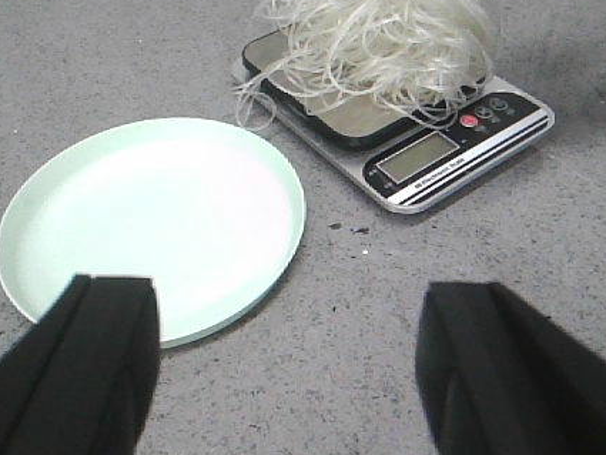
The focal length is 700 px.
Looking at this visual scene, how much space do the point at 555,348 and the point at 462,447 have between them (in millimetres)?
17

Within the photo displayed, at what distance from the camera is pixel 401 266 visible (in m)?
0.414

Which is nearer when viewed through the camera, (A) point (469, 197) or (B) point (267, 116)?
(A) point (469, 197)

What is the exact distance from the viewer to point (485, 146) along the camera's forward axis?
1.483ft

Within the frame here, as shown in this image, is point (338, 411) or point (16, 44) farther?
point (16, 44)

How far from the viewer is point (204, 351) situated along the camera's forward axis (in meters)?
0.380

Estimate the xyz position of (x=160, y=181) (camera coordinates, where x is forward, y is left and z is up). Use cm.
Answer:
(46.1, 9.4, 3.0)

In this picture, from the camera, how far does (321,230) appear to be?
0.434 metres

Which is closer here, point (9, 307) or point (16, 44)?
point (9, 307)

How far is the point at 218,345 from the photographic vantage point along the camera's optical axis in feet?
1.253

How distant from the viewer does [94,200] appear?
0.452 m

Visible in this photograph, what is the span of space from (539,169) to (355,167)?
0.413 feet

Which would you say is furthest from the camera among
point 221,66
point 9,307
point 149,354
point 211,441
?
point 221,66

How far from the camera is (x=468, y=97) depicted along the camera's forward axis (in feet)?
1.582

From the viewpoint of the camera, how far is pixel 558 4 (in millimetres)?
605

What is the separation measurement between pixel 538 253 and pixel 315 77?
18.9 centimetres

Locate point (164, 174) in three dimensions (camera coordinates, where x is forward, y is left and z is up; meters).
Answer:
(0.466, 0.093, 0.035)

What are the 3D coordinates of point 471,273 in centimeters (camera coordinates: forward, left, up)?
(40.9, -9.7, -2.6)

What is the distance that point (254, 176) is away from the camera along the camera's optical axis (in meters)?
0.458

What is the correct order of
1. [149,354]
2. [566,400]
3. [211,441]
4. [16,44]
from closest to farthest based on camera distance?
[566,400] → [149,354] → [211,441] → [16,44]

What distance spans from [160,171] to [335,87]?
0.132m

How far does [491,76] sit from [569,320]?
0.627 feet

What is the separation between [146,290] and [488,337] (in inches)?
1.98
